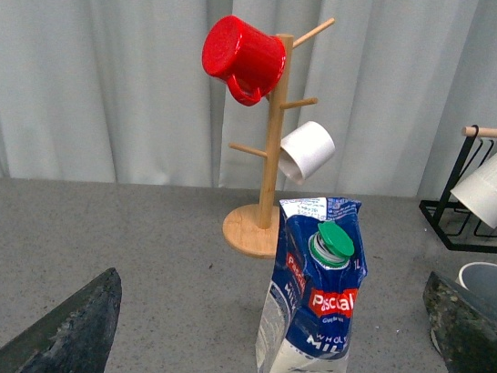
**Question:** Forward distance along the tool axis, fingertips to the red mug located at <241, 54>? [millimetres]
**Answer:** 330

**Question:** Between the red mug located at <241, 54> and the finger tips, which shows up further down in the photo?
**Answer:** The finger tips

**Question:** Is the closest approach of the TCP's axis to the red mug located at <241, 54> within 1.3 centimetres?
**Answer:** No

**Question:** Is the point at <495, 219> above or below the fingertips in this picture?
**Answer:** Above

